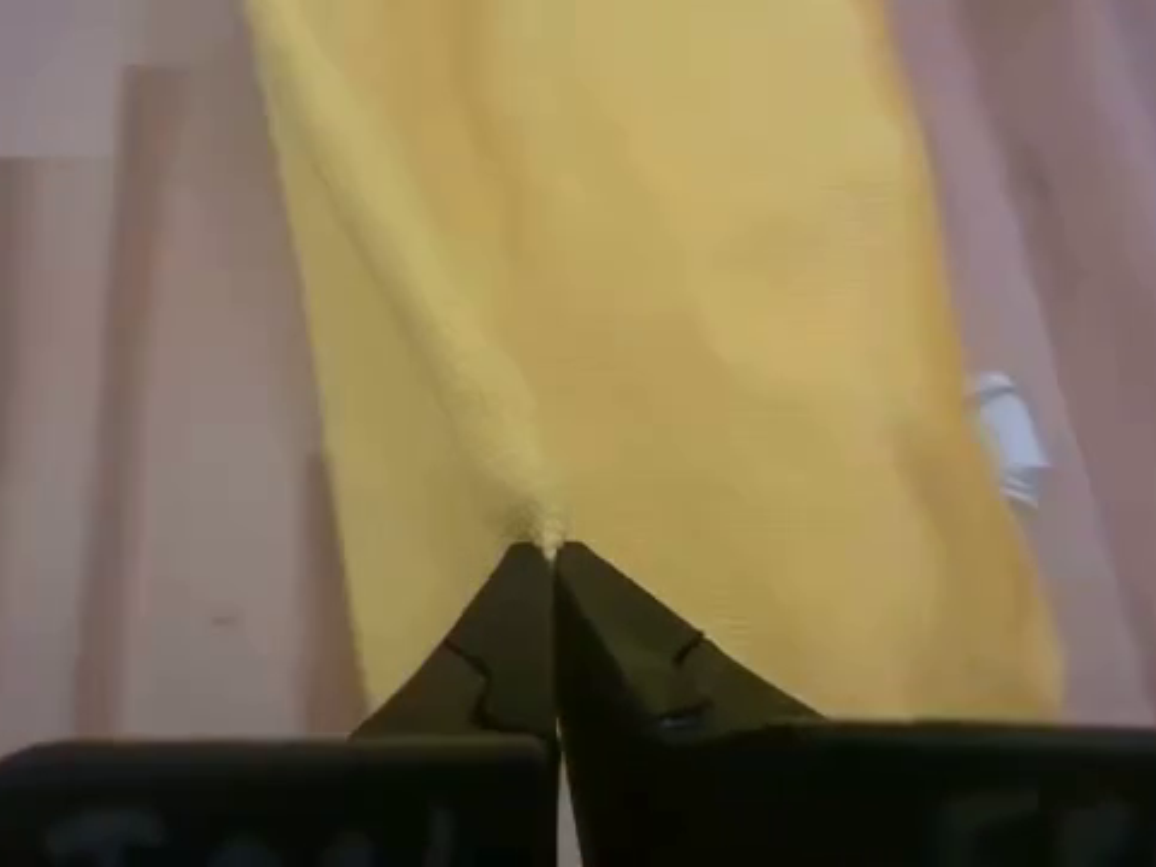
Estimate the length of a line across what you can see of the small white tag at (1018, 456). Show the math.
True span ≈ 3.2 cm
Edge pixels: (988, 371), (1036, 507)
Span in pixels = √((1036 - 988)² + (507 - 371)²) = 144 px
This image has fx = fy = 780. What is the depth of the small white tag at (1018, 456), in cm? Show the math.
Depth = focal length × true span / span in pixels = 780 × 3.2 / 144 = 17.3 cm
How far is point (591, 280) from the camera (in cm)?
17.7
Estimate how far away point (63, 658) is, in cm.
14.9
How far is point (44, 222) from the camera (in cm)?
17.4
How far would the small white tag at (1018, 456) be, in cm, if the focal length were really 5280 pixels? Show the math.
Depth = focal length × true span / span in pixels = 5280 × 3.2 / 144 = 117.3 cm
